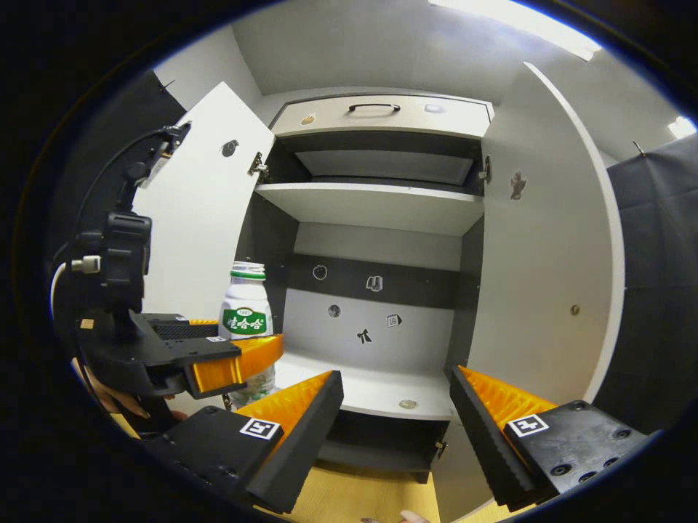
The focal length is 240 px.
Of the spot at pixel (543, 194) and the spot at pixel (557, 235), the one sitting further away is the spot at pixel (543, 194).
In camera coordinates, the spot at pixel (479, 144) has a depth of 37.3 centimeters.
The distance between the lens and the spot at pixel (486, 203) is 32.7 centimeters.
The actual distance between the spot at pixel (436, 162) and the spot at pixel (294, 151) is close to 37.2 centimeters.
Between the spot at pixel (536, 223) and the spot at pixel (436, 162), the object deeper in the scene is the spot at pixel (436, 162).
